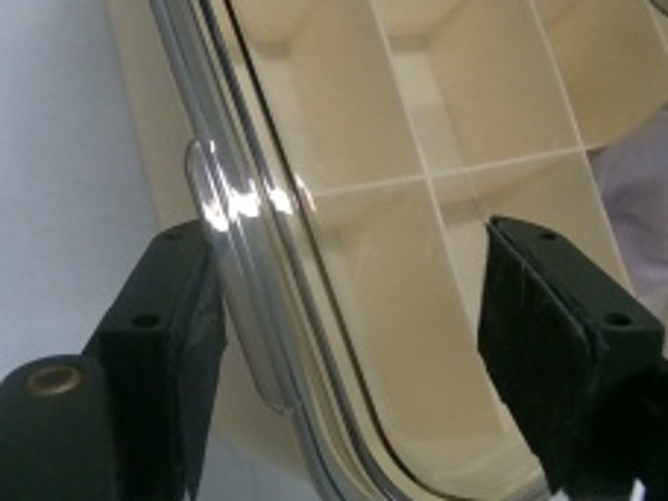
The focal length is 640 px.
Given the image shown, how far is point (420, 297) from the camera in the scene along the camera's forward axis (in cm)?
16.8

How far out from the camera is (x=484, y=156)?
218mm

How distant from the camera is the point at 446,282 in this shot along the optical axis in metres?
0.158

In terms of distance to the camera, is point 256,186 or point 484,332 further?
point 484,332

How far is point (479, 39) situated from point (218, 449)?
0.151 metres

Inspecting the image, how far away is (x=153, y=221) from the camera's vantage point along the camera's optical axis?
6.93 inches

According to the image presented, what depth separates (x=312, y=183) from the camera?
0.197 meters

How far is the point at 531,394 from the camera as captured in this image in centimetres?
8.9

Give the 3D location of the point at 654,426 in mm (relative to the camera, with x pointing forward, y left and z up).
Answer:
(74, -36, -20)

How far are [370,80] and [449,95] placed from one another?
0.066 m

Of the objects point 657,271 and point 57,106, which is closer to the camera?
point 57,106

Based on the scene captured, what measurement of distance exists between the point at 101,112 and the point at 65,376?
12.6 cm

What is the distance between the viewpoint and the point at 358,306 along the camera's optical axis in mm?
192

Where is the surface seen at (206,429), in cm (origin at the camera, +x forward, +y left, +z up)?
(8.3, 1.7, -2.3)

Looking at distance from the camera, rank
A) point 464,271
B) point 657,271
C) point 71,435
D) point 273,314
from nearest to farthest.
point 71,435 < point 273,314 < point 657,271 < point 464,271

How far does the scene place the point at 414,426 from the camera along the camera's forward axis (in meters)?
0.177

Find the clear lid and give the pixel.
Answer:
[376,171]

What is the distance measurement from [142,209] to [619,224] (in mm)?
138
